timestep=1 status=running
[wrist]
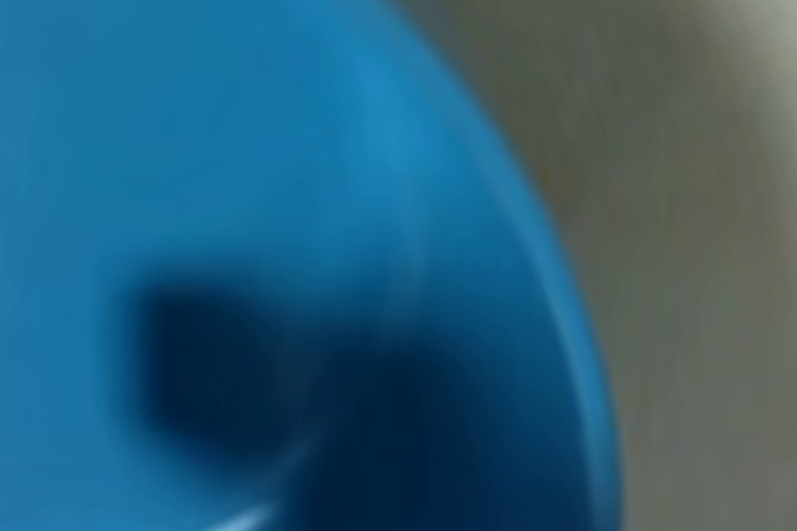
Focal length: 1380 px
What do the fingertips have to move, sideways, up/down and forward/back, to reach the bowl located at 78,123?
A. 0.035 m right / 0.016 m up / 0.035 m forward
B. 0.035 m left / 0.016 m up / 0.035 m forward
B

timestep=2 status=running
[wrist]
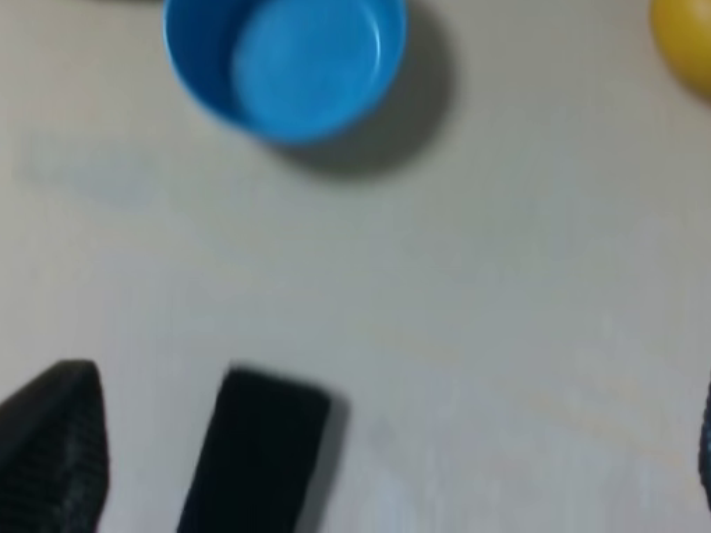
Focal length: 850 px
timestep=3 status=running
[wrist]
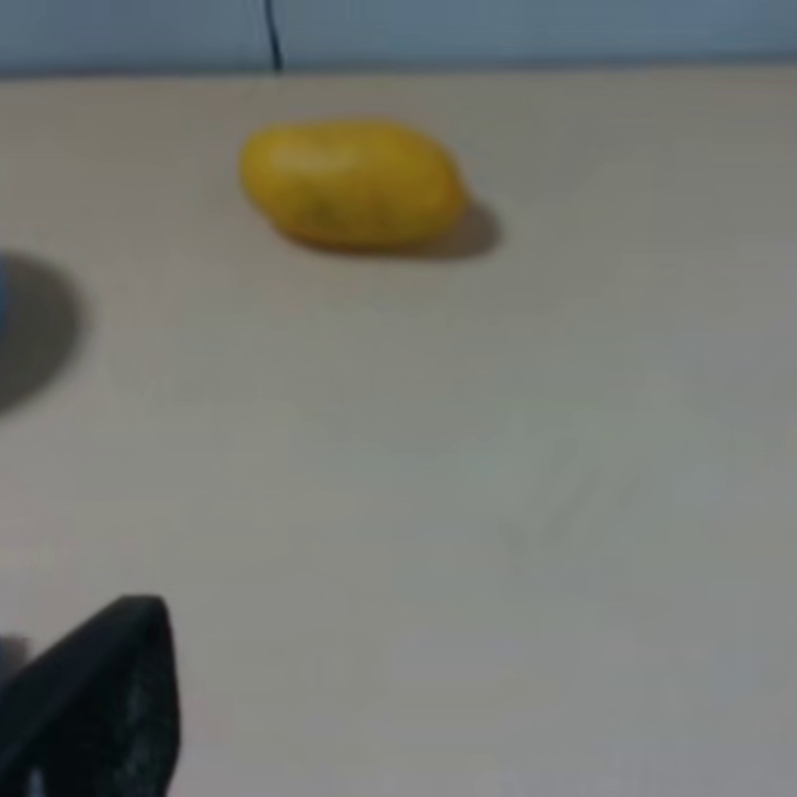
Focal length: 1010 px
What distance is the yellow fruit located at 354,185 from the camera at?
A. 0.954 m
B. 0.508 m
B

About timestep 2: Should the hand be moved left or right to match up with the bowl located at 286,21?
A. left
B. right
A

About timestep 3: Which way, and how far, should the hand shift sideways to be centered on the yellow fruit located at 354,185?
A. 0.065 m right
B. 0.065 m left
B

